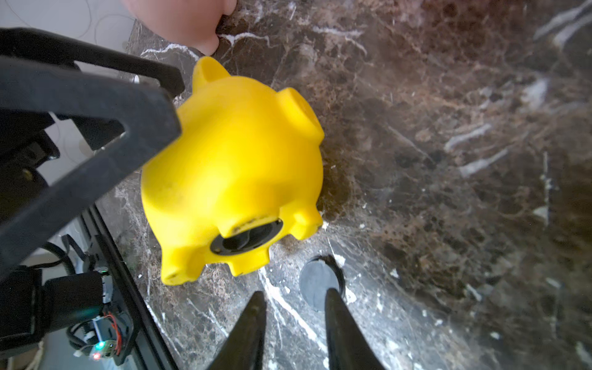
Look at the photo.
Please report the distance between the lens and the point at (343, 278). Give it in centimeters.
Approximately 15.1cm.

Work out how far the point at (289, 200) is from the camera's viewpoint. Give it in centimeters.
10.5cm from the camera.

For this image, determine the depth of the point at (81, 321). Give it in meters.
The point at (81, 321) sits about 0.286m away.

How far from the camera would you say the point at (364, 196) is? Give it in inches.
5.9in from the camera.

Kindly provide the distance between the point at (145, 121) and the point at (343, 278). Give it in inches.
They're about 5.7in apart.

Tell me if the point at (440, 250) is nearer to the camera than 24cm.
Yes

